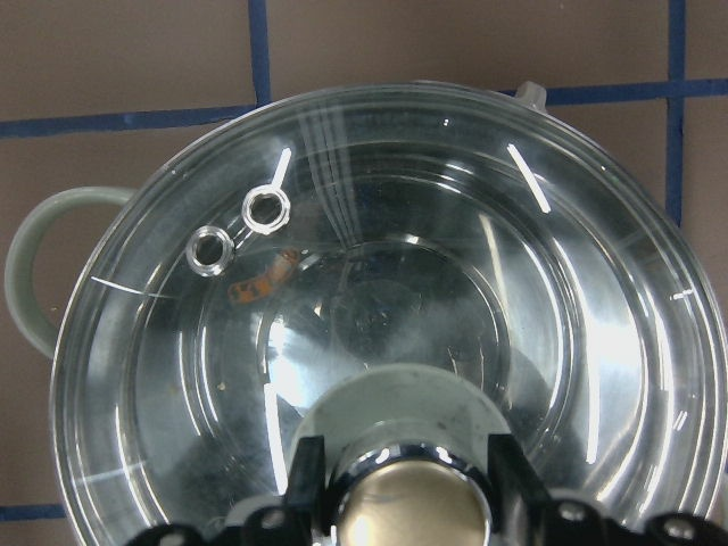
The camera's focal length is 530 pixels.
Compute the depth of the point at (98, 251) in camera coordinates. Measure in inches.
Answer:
The depth is 7.3 inches.
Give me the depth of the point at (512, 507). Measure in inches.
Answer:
It's roughly 5.0 inches from the lens.
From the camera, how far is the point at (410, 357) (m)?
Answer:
0.283 metres from the camera.
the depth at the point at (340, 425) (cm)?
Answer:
Roughly 15.1 centimetres from the viewpoint.
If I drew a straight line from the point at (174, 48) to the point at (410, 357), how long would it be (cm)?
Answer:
My estimate is 22.0 centimetres.
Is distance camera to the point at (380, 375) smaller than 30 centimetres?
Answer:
yes
